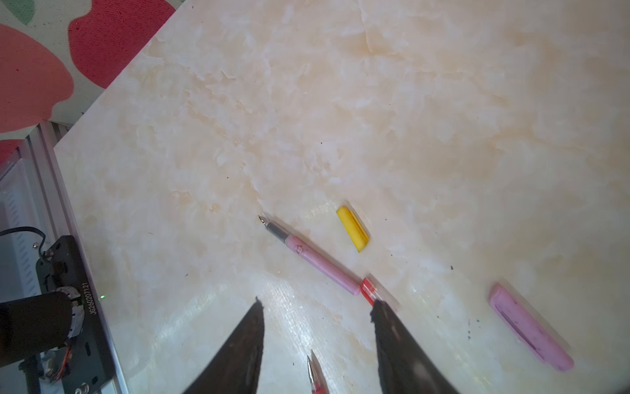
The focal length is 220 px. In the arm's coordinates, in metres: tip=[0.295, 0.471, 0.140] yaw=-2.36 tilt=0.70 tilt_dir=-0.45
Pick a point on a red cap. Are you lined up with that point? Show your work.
Red cap: at (370, 290)
Going straight down, the gripper lands at: (350, 268)
Error right in the image ≈ 0.018 m
Error up in the image ≈ -0.016 m
Image right, in the arm's axes = (cos(yaw), sin(yaw)) = (cos(-2.36), sin(-2.36)) = (-0.710, -0.704)
Image up, in the arm's axes = (-sin(yaw), cos(yaw)) = (0.704, -0.710)
Move = error right × image right + error up × image up = 0.018 × (-0.710, -0.704) + (-0.016) × (0.704, -0.710) = (-0.024, -0.001) m
New position = tip + move = (0.295, 0.471) + (-0.024, -0.001) = (0.271, 0.470) m
Length of the move = √((-0.024)² + (-0.001)²) = 0.024 m
Lined up (within 0.02 m)? 0.024 ≥ 0.02, so no
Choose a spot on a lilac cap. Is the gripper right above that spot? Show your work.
Lilac cap: at (530, 327)
Going straight down, the gripper lands at: (350, 268)
Error right in the image ≈ 0.130 m
Error up in the image ≈ -0.033 m
Image right, in the arm's axes = (cos(yaw), sin(yaw)) = (cos(-2.36), sin(-2.36)) = (-0.710, -0.704)
Image up, in the arm's axes = (-sin(yaw), cos(yaw)) = (0.704, -0.710)
Move = error right × image right + error up × image up = 0.130 × (-0.710, -0.704) + (-0.033) × (0.704, -0.710) = (-0.116, -0.068) m
New position = tip + move = (0.295, 0.471) + (-0.116, -0.068) = (0.179, 0.403) m
Length of the move = √((-0.116)² + (-0.068)²) = 0.134 m
Lined up (within 0.02 m)? 0.134 ≥ 0.02, so no
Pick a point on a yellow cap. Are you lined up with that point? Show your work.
Yellow cap: at (353, 228)
Going straight down, the gripper lands at: (350, 268)
Error right in the image ≈ 0.004 m
Error up in the image ≈ 0.035 m
Image right, in the arm's axes = (cos(yaw), sin(yaw)) = (cos(-2.36), sin(-2.36)) = (-0.710, -0.704)
Image up, in the arm's axes = (-sin(yaw), cos(yaw)) = (0.704, -0.710)
Move = error right × image right + error up × image up = 0.004 × (-0.710, -0.704) + 0.035 × (0.704, -0.710) = (0.022, -0.028) m
New position = tip + move = (0.295, 0.471) + (0.022, -0.028) = (0.317, 0.443) m
Length of the move = √(0.022² + (-0.028)²) = 0.036 m
Lined up (within 0.02 m)? 0.036 ≥ 0.02, so no
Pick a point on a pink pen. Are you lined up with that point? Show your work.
Pink pen: at (317, 261)
Going straight down, the gripper lands at: (350, 268)
Error right in the image ≈ -0.032 m
Error up in the image ≈ 0.006 m
Image right, in the arm's axes = (cos(yaw), sin(yaw)) = (cos(-2.36), sin(-2.36)) = (-0.710, -0.704)
Image up, in the arm's axes = (-sin(yaw), cos(yaw)) = (0.704, -0.710)
Move = error right × image right + error up × image up = -0.032 × (-0.710, -0.704) + 0.006 × (0.704, -0.710) = (0.027, 0.018) m
New position = tip + move = (0.295, 0.471) + (0.027, 0.018) = (0.322, 0.489) m
Length of the move = √(0.027² + 0.018²) = 0.032 m
Lined up (within 0.02 m)? 0.032 ≥ 0.02, so no
